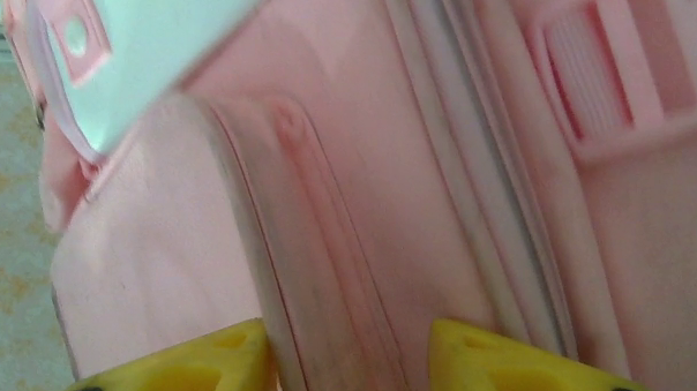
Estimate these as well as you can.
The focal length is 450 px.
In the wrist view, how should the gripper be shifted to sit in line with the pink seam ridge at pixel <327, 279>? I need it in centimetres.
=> 0.6 cm to the left; 0.8 cm up
